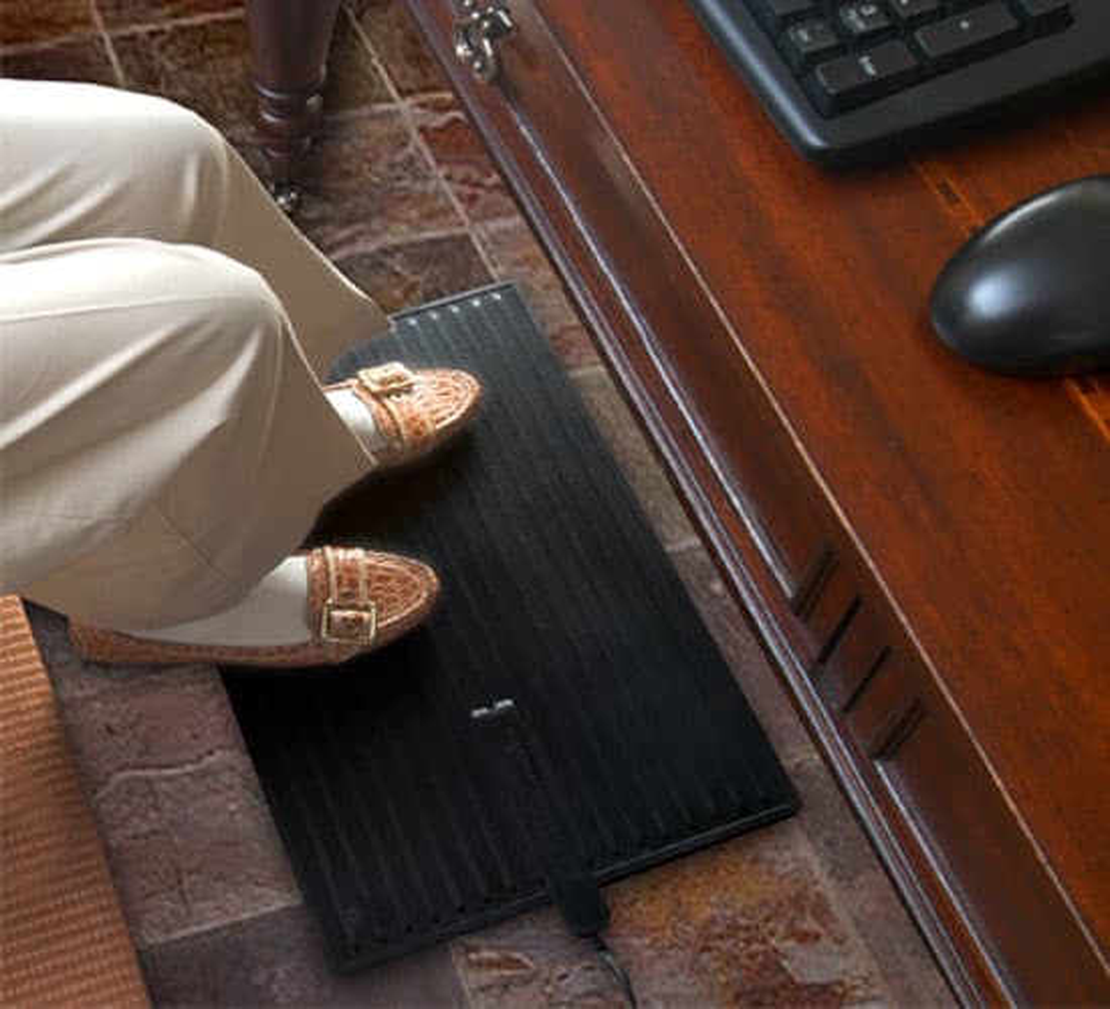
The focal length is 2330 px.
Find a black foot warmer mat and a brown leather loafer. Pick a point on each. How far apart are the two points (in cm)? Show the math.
Black foot warmer mat: at (503, 679), depth ≈ 186.9 cm
Brown leather loafer: at (336, 616), depth ≈ 179.8 cm
Gap in the image plane ≈ 13.8 cm
Depth gap = 186.9 − 179.8 = 7.1 cm
Straight-line distance = √(gap in the image plane² + depth gap²) = √(13.8² + 7.1²) = 15.5 cm
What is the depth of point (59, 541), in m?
1.466
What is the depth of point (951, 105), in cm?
123.6
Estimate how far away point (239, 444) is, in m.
1.507
